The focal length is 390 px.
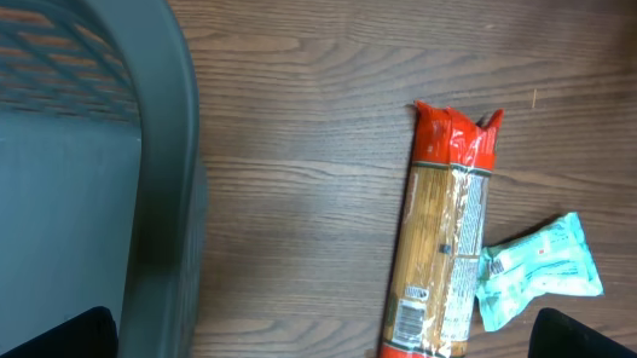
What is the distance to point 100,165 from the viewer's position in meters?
0.364

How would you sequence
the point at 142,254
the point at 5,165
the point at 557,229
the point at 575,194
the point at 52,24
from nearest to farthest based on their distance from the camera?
the point at 142,254 → the point at 52,24 → the point at 5,165 → the point at 557,229 → the point at 575,194

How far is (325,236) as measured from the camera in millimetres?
398

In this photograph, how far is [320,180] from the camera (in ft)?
1.308

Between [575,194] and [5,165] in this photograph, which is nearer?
[5,165]

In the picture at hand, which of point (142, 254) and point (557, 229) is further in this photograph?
point (557, 229)

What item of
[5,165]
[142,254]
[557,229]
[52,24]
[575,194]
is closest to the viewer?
[142,254]

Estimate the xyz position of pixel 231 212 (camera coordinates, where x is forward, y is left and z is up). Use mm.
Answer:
(391, 87, -33)

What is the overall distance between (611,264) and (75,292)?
1.811ft

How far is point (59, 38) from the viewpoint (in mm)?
187

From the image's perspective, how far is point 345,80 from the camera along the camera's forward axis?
40.2 centimetres

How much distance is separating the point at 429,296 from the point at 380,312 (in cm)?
5.8

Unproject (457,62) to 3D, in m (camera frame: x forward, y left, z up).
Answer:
(0.413, -0.145, 0.122)

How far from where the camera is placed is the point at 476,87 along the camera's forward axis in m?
0.414

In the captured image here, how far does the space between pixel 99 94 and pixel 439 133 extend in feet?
0.946

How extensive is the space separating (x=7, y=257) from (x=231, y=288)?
8.04 inches

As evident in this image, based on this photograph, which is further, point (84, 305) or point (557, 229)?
point (557, 229)

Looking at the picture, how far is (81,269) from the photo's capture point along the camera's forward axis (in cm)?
36.0

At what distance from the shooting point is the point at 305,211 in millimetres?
397

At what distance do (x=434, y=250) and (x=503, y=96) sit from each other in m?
0.183

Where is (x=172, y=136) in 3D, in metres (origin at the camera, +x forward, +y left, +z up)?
(0.130, 0.048, 0.014)

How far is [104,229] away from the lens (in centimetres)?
36.3

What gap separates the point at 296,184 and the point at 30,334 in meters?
0.283
